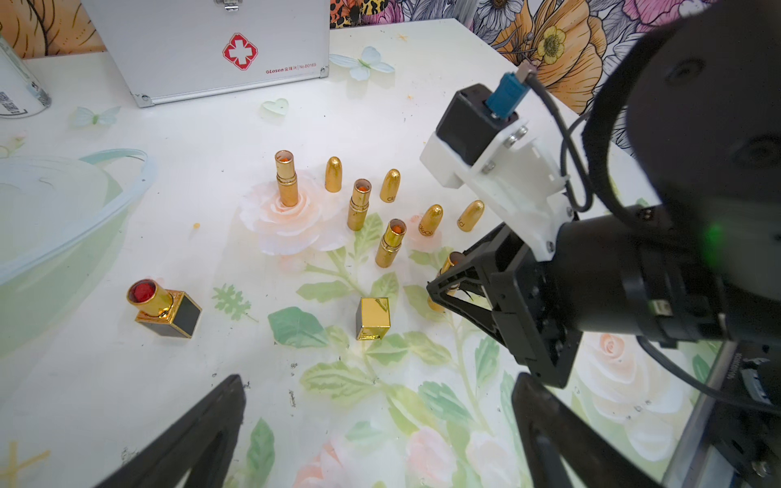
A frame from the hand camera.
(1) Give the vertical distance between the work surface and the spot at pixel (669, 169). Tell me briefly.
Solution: It's 21.6 cm up.
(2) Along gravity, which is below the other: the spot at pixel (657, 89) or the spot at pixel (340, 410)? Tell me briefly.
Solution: The spot at pixel (340, 410) is lower.
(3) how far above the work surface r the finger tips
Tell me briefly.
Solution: I'd estimate 14.5 cm.
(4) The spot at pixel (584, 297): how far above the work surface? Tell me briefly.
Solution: It's 14.1 cm up.
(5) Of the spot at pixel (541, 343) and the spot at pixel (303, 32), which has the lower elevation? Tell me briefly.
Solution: It's the spot at pixel (303, 32).
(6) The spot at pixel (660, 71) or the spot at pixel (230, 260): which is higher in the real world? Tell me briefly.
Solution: It's the spot at pixel (660, 71).
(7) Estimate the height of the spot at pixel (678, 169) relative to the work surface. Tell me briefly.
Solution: It's 21.7 cm up.
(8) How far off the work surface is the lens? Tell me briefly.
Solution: It's 25.1 cm up.
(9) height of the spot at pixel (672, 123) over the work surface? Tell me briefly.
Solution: Its height is 22.1 cm.
